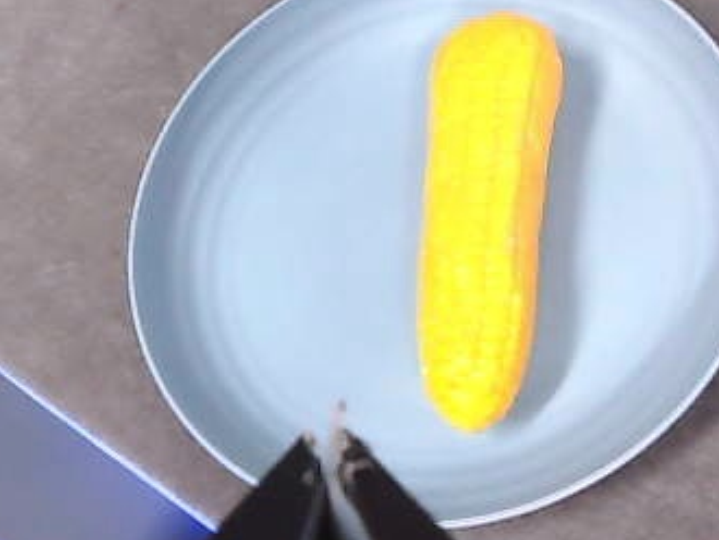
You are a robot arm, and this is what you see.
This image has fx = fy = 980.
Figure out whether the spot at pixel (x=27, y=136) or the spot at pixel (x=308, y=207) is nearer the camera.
the spot at pixel (x=308, y=207)
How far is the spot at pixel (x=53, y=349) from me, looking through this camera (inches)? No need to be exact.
14 inches
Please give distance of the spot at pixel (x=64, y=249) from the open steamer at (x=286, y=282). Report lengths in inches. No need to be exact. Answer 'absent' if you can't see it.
absent
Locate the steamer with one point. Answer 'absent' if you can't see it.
absent
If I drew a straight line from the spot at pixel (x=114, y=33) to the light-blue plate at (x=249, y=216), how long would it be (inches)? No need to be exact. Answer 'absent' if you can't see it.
5 inches
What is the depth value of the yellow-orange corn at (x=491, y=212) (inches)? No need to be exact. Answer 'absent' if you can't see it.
11 inches
